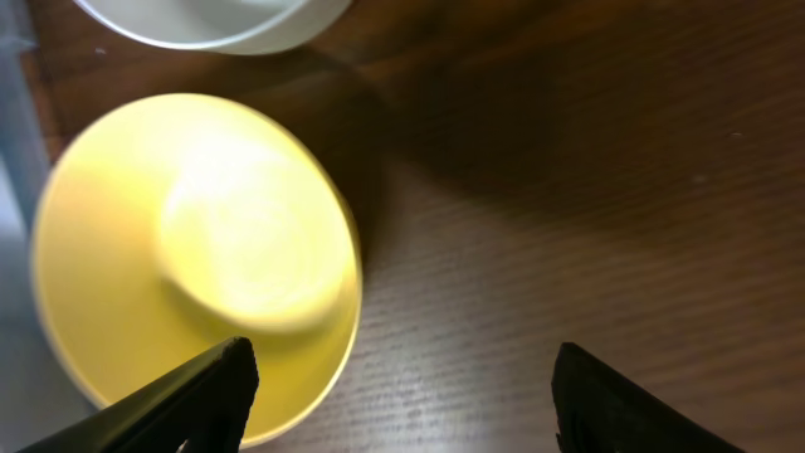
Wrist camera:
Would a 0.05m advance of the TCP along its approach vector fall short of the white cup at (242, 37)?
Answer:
yep
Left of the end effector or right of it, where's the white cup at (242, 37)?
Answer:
That's left.
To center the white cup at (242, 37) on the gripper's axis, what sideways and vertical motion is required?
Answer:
You'd move 0.051m left and 0.072m up.
